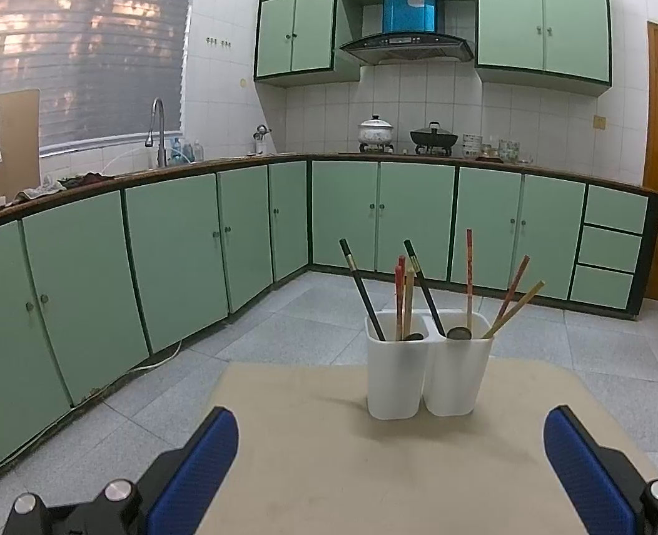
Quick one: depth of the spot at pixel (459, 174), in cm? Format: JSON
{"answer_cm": 201.7}
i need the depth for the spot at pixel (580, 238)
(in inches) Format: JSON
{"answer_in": 69.9}
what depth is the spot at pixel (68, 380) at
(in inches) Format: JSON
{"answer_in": 43.8}
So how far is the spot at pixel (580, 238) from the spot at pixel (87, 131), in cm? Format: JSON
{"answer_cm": 262.4}
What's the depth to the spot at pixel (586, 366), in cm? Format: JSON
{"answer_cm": 135.7}
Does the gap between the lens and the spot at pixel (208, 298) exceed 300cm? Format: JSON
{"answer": false}
